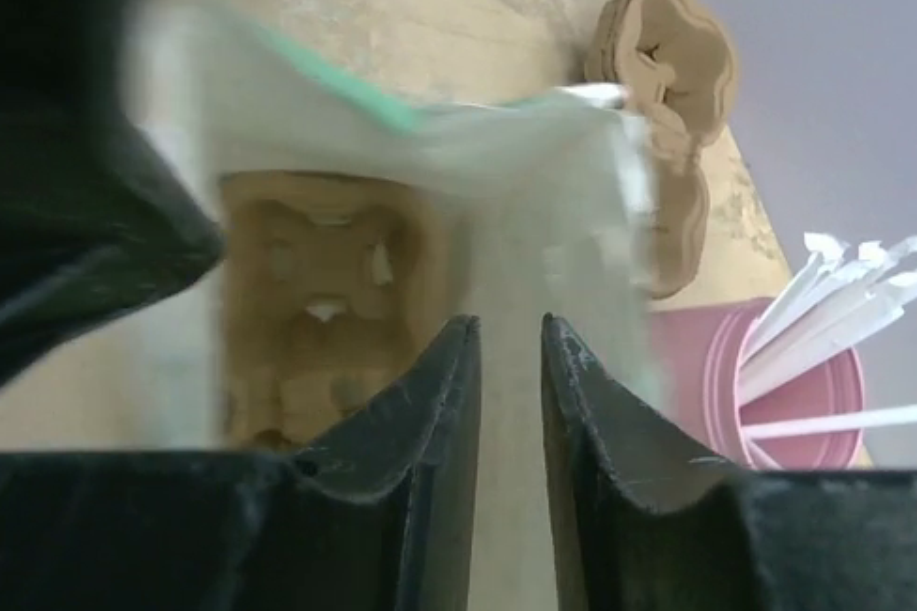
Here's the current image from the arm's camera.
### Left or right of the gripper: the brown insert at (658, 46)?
right

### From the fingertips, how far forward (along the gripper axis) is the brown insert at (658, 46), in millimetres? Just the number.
364

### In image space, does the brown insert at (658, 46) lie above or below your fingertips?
above

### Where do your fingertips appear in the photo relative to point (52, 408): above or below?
above

